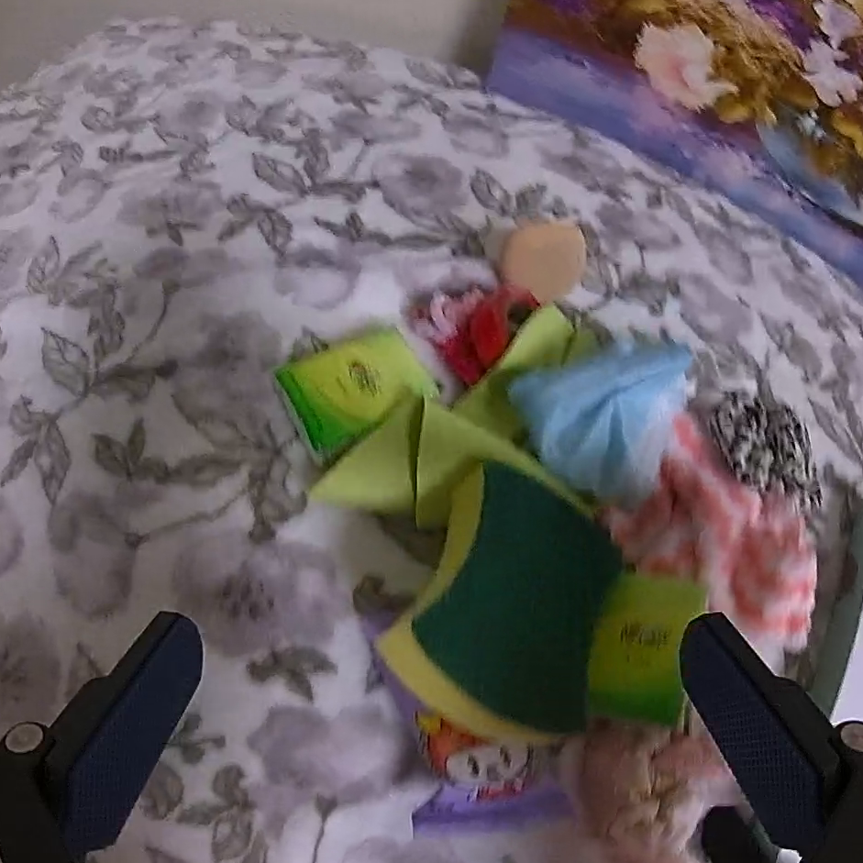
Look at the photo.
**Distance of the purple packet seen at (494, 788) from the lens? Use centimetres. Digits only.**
17.8

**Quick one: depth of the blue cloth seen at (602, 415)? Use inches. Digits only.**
8.6

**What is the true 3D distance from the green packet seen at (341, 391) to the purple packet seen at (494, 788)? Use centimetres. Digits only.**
17.5

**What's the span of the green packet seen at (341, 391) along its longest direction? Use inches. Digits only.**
2.5

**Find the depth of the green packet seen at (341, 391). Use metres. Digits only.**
0.245

